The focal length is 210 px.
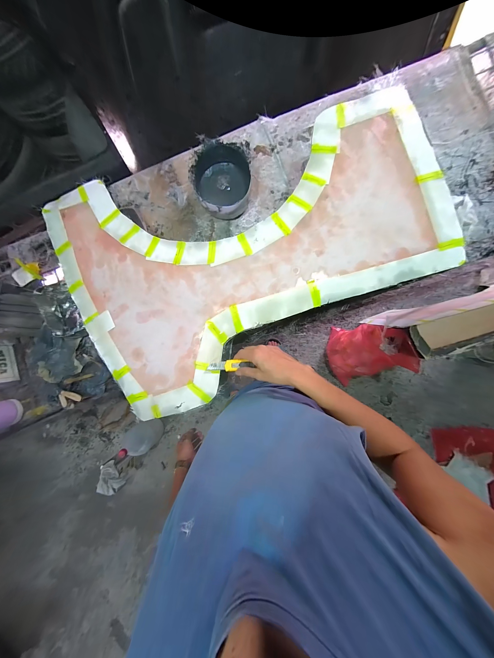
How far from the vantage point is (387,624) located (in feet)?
0.420

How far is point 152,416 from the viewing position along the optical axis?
0.515 meters

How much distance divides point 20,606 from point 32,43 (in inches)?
121.55

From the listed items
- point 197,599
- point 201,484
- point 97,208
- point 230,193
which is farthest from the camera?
point 230,193

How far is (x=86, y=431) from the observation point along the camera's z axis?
55.85 inches

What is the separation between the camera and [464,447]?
4.000ft

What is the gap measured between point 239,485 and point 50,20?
1422 mm

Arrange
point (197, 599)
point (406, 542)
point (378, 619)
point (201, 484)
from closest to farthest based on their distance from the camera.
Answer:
point (378, 619) < point (406, 542) < point (197, 599) < point (201, 484)

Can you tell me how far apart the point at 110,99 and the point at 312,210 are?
1112 mm

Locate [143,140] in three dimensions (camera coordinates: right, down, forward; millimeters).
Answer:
(-528, -958, 1066)

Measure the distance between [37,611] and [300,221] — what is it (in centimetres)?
274.1

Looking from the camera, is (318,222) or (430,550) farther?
(318,222)

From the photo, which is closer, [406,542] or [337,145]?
[406,542]

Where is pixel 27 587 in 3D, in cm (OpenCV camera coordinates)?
(-144.8, 170.7, 137.9)

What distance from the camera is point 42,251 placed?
2.458 ft

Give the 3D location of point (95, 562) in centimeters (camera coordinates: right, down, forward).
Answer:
(-99.2, 152.5, 136.8)

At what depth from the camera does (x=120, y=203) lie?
0.712 meters

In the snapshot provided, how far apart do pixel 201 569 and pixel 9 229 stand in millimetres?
1977

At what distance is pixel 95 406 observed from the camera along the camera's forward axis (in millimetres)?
1415

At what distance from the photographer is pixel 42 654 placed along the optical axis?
1.338 meters

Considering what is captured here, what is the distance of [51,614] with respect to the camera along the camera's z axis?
1379 millimetres

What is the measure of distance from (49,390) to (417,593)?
0.943m

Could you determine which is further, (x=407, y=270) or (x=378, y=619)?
(x=407, y=270)
